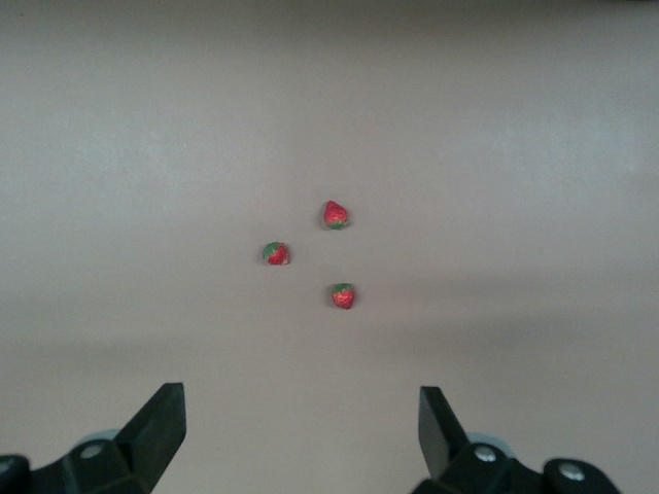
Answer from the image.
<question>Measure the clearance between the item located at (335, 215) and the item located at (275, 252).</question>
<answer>6.3 centimeters</answer>
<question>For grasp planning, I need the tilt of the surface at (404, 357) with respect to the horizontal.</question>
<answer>0 degrees</answer>
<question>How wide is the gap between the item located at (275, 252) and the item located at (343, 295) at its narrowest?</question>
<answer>7.2 centimeters</answer>
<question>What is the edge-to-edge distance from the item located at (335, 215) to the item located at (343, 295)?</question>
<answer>7.4 centimeters</answer>
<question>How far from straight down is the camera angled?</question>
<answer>7 degrees</answer>
